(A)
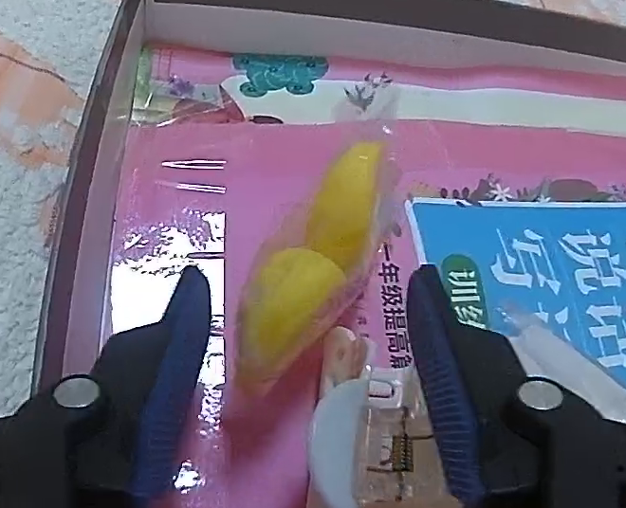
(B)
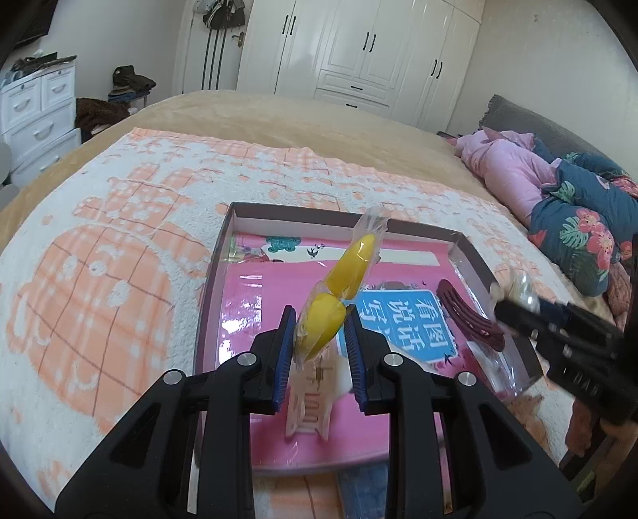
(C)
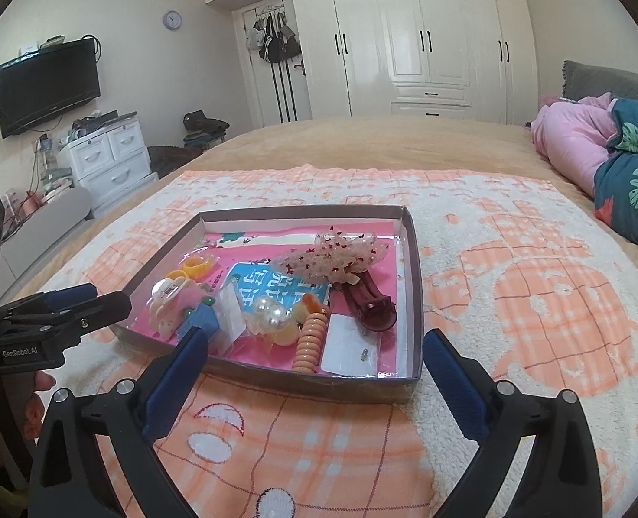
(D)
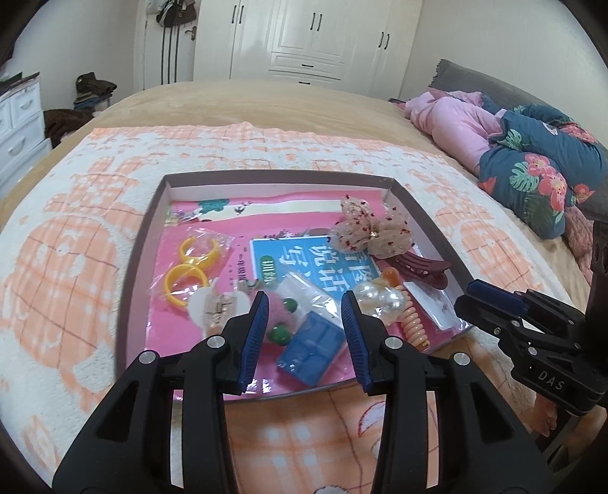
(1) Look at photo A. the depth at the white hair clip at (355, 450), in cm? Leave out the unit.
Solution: 11.2
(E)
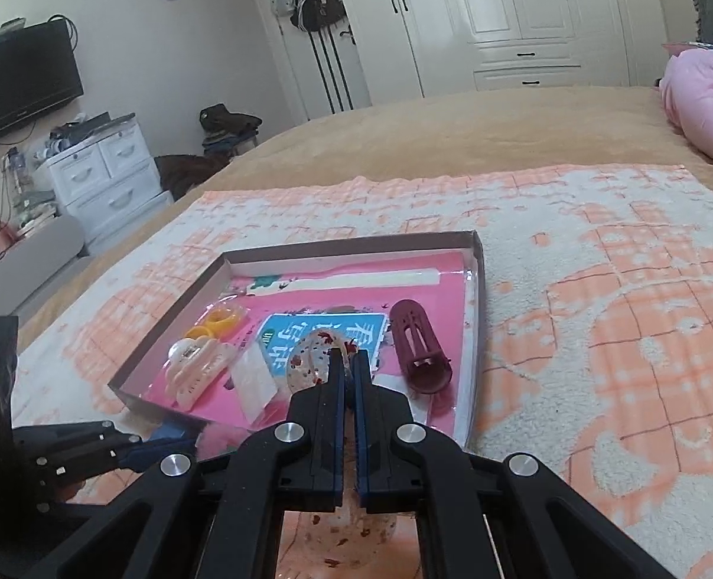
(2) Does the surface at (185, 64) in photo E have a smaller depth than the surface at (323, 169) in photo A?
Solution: nope
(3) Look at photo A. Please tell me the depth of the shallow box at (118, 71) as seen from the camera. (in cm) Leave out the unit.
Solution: 16.8
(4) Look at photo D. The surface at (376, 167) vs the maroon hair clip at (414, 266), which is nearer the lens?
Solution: maroon hair clip at (414, 266)
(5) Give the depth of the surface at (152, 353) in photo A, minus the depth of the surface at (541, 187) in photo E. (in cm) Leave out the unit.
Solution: -35.6
